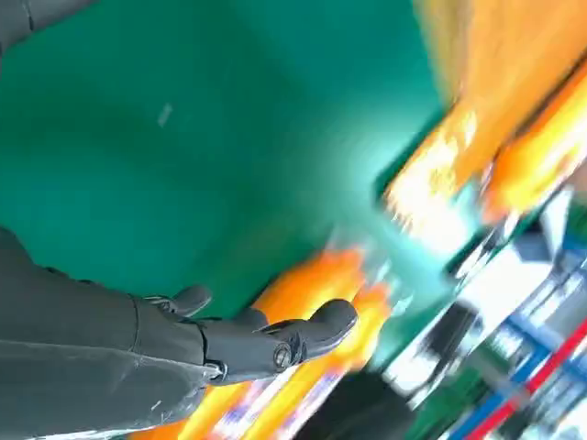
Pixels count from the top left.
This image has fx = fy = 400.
point x=355, y=126 z-depth (meters):
0.322
nearest to cam (point x=235, y=293|point x=339, y=75):
point x=339, y=75
point x=295, y=272/point x=47, y=49 farther from lens:
point x=295, y=272
point x=521, y=390 camera distance (meters):
2.247
